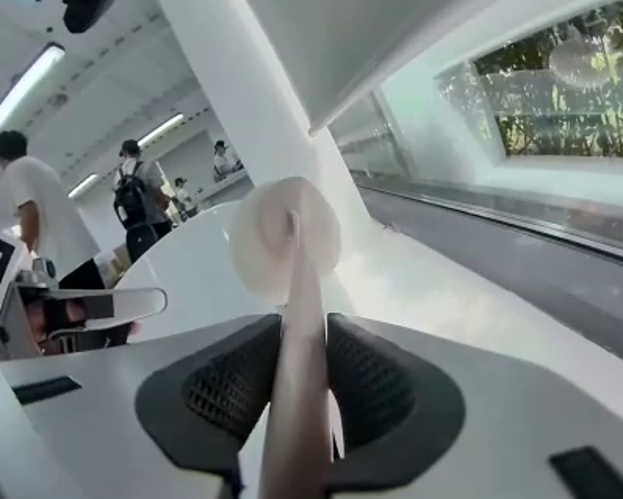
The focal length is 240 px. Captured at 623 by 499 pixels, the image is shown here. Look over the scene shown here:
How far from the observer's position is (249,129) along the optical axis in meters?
0.449

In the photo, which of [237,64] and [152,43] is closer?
[237,64]

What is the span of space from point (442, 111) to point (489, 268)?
439mm

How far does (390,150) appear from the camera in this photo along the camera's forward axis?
2.526ft

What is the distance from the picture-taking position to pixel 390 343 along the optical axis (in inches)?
3.21

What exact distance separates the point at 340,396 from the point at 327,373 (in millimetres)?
12

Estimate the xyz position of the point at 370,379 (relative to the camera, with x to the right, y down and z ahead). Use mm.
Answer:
(20, 46, 81)

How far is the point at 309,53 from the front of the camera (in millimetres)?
245

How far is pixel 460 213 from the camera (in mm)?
407

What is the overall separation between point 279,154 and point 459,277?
16.29 inches

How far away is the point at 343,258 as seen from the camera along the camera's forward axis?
0.583 m

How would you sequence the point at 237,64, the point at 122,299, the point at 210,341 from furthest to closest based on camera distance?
the point at 237,64 → the point at 122,299 → the point at 210,341

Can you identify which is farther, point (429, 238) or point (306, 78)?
point (429, 238)

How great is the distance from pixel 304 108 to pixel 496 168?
21.32 inches

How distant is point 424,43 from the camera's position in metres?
0.102

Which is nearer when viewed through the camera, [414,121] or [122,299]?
[122,299]

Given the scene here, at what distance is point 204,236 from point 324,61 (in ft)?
3.341

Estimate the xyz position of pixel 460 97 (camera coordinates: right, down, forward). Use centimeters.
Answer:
(38.8, -36.3, 46.7)

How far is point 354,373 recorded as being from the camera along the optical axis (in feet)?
0.297

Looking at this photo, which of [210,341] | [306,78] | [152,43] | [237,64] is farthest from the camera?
[152,43]

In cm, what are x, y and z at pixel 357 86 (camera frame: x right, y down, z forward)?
(4.4, -14.5, 18.1)

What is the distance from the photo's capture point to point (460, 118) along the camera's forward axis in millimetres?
497

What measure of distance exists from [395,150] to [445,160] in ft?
0.689
